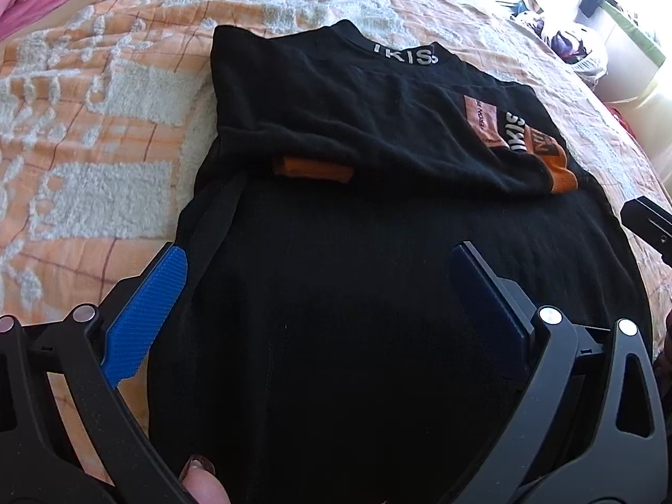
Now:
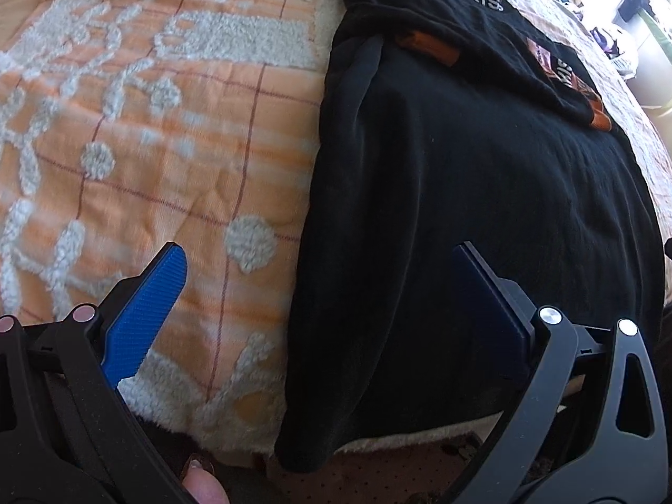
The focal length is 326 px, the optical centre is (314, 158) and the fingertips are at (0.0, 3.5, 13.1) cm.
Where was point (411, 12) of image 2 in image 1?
[283, 131]
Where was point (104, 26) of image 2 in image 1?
out of view
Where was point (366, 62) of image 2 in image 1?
[213, 226]
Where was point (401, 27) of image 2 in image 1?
[269, 156]
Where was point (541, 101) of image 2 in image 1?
[473, 195]
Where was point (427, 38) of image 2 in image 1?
[304, 163]
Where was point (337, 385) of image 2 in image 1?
out of view
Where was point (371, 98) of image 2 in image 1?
[207, 285]
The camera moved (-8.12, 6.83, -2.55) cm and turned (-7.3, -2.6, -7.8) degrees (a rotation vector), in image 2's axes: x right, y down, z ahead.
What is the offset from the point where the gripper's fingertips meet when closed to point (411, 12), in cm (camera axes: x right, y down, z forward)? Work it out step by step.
Same point in image 1: (283, 131)
Lens distortion: too large to triangulate
Depth by eye ≈ 22.0 cm
Right of the camera ≈ 7.3 cm
Down from the camera ≈ -11.0 cm
From the fingertips = (right, down, depth) - fingertips = (7.3, -11.0, 22.0) - (0.0, 3.5, 13.1) = (7.3, -14.5, 8.9) cm
Would the fingertips close on that exact spot? no
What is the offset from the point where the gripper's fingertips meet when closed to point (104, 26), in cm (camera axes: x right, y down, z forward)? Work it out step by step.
Same point in image 1: out of view, so can't triangulate
Depth by eye ≈ 19.4 cm
Right of the camera ≈ -16.0 cm
Down from the camera ≈ -10.1 cm
From the fingertips = (right, down, depth) - fingertips = (-16.0, -10.1, 19.4) - (0.0, 3.5, 13.1) = (-16.0, -13.6, 6.3) cm
Would the fingertips close on that exact spot? no
